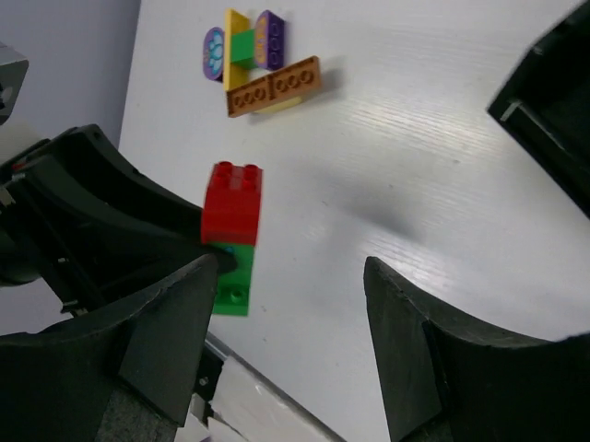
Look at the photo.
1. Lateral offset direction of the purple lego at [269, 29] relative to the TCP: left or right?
left
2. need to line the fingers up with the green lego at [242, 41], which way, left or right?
left
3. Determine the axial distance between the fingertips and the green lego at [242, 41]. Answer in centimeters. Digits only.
33.4
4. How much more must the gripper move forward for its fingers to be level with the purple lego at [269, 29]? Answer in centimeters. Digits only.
32.5
